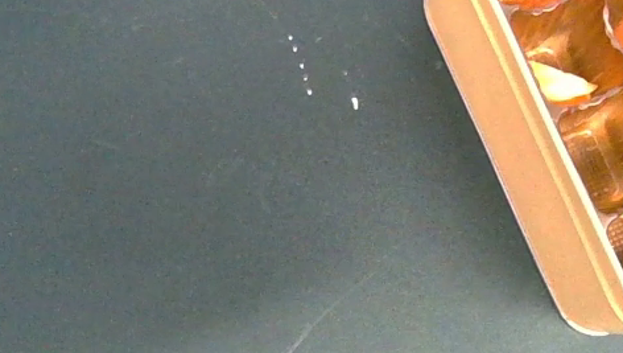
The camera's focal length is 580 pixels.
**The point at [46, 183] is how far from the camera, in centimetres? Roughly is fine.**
Approximately 24 centimetres

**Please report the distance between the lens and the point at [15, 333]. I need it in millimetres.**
Approximately 230 millimetres

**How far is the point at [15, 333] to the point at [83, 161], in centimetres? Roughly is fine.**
Approximately 7 centimetres

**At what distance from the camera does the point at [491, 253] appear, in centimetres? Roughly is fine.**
Approximately 24 centimetres

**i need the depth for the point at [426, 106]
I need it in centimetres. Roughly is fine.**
Approximately 26 centimetres

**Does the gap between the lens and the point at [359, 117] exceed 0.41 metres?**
Nope

